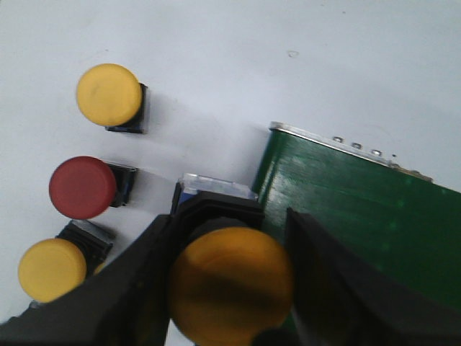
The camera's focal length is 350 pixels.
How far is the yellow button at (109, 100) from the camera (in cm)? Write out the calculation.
True size: about 3.7 cm
Endpoints: (109, 63), (109, 125)
Size in pixels = 125 - 63 = 62 px
Distance from the camera = focal length * true size / size in pixels = 350 * 3.7 / 62 = 20.9 cm
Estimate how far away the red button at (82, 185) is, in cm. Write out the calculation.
True size: about 3.7 cm
Endpoints: (82, 156), (82, 218)
Size in pixels = 218 - 156 = 62 px
Distance from the camera = focal length * true size / size in pixels = 350 * 3.7 / 62 = 20.9 cm
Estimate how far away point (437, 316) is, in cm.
6.3
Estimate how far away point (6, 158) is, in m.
0.278
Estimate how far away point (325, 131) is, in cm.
30.0
